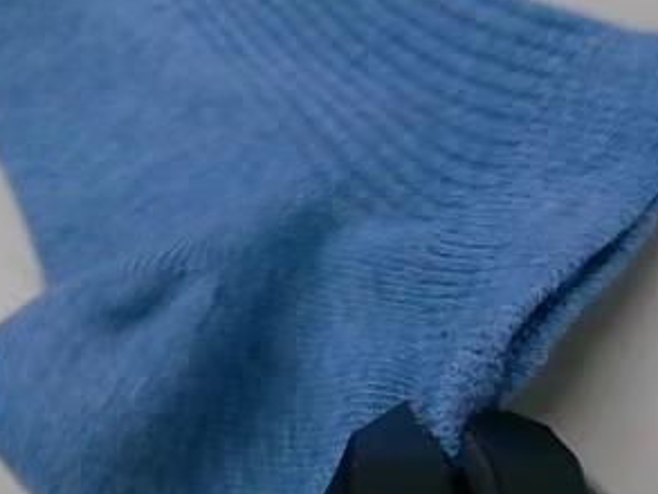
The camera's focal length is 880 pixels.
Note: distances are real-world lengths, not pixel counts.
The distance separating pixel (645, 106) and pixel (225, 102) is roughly 6.6 centimeters.
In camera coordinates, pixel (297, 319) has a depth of 11.0 centimeters.
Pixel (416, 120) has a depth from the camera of 12.5 centimeters.
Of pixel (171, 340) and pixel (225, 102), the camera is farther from pixel (225, 102).
